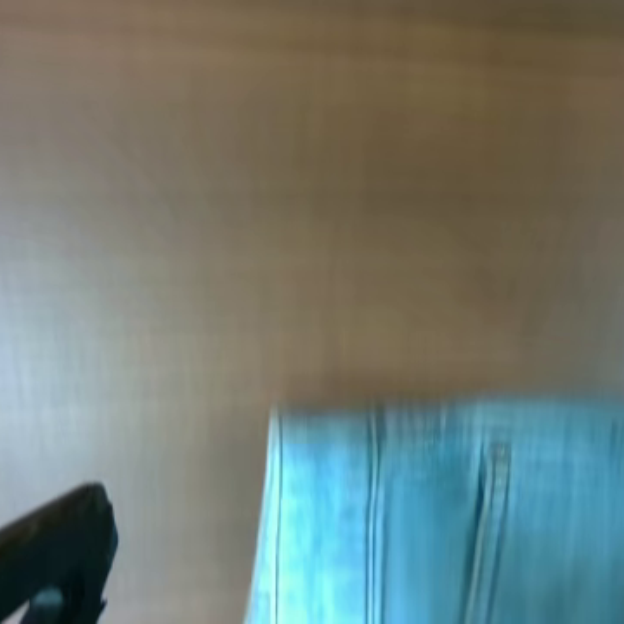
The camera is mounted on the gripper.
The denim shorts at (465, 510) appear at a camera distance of 248 millimeters.
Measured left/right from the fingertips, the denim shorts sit 34 millimeters to the right.
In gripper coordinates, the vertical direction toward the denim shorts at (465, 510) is down.
